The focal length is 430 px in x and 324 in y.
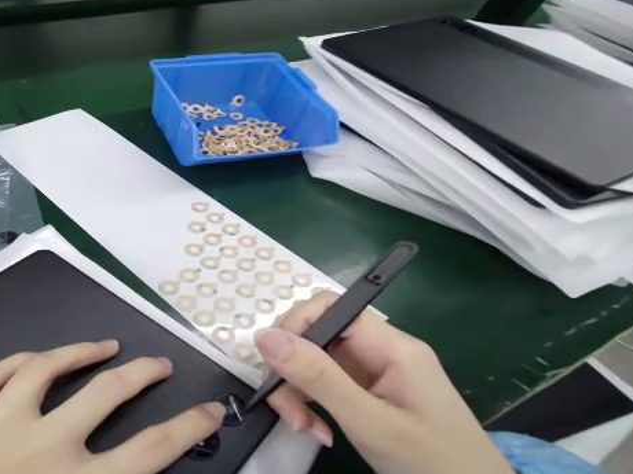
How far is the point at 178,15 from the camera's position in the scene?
99.5cm

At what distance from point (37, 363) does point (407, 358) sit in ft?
0.445

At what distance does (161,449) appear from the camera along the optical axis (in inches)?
5.66

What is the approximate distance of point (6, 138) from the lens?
28.8cm

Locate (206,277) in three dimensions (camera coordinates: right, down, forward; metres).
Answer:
(-0.068, 0.036, 0.275)

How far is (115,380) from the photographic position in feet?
0.465

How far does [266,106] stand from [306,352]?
0.330 meters

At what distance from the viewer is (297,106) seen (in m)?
0.377

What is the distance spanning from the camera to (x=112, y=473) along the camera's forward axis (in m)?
0.130

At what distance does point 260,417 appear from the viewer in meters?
0.188

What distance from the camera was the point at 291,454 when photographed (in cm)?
19.6

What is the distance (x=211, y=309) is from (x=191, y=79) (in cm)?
26.6

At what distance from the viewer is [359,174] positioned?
368 mm

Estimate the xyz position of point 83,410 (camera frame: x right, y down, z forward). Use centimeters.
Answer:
(-7.6, 8.0, 13.3)

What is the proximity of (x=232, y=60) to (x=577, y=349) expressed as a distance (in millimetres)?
365

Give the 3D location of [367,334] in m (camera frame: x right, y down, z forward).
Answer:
(0.017, 0.050, 0.190)
